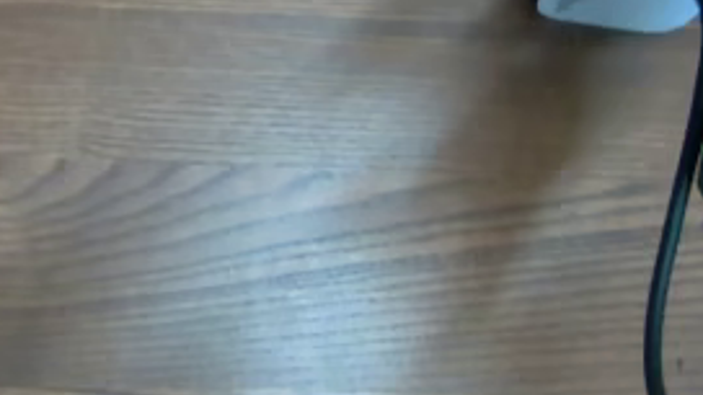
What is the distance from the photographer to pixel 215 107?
46.7cm

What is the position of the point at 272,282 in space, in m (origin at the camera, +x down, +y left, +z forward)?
(0.046, 0.044, 0.457)

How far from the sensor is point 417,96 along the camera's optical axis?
1.610 feet

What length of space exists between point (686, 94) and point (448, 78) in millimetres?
143

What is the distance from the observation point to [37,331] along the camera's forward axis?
16.88 inches

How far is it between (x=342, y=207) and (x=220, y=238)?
7.0 cm

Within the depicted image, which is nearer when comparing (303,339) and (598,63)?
(303,339)

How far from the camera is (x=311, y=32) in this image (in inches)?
19.08

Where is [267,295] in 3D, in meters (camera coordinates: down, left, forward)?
(0.053, 0.046, 0.456)

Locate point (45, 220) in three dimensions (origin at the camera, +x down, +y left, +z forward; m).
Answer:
(0.013, 0.166, 0.438)

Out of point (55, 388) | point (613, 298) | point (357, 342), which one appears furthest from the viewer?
point (613, 298)

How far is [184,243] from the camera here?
45.1cm

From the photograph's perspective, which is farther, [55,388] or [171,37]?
[171,37]

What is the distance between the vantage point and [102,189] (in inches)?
17.60

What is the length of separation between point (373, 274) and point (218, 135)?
11.5 centimetres

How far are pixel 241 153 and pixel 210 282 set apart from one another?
2.89 inches

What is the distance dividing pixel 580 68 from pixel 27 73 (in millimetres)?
321

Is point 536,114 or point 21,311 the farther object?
point 536,114

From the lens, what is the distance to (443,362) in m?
0.469

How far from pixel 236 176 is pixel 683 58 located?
27.8 cm

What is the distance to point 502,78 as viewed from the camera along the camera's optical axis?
50.3 centimetres

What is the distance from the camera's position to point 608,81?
515 mm

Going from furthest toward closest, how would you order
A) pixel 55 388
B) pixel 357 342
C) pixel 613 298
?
1. pixel 613 298
2. pixel 357 342
3. pixel 55 388
